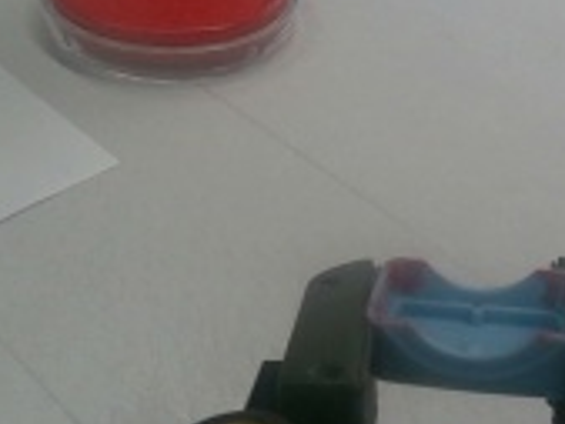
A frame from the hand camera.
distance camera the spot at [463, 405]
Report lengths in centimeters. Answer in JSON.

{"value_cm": 14.9}

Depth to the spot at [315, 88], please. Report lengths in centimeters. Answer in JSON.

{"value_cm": 23.4}

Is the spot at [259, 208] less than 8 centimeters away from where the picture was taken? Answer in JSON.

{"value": false}

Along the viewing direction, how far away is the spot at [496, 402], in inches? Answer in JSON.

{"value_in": 5.9}

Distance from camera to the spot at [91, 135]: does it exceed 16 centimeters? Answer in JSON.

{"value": true}

